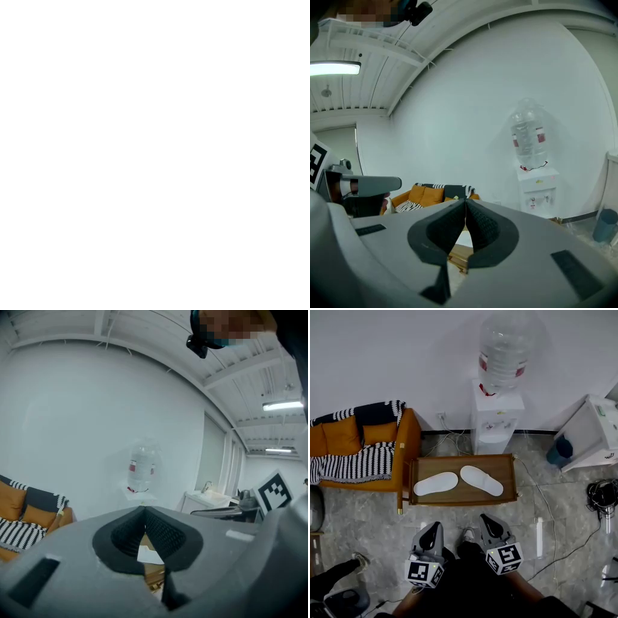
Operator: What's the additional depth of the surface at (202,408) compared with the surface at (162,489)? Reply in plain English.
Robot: The gap is 1.2 ft.
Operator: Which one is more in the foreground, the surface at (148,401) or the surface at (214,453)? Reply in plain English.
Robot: The surface at (148,401) sits closer.
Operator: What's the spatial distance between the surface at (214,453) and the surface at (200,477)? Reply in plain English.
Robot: 2.8 ft or so.
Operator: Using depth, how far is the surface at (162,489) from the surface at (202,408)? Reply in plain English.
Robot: Best guess: 5.8 ft.
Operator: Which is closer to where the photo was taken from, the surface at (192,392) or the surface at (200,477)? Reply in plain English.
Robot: The surface at (192,392) is the nearer one.
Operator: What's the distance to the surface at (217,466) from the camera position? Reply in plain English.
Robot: 7.6 ft or so.
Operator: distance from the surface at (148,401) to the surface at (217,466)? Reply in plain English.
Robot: Roughly 7.9 ft in a straight line.
